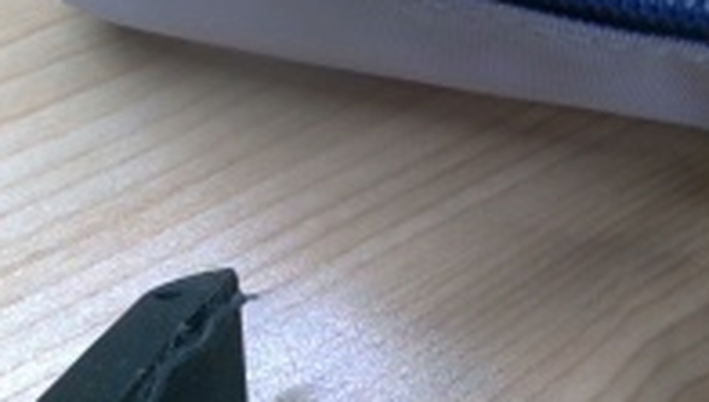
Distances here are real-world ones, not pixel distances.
Based on this photo, what's the distance between the point at 66,215 and the point at 388,356? No need to be exact. Answer: 2 inches
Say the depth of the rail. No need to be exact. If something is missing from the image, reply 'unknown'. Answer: unknown
More than 2 inches between the camera and the point at 544,396? True or false? Answer: true
What's the distance to the blue zip from the camera position? No need to be exact. If something is missing from the image, reply 'unknown'. Answer: 4 inches
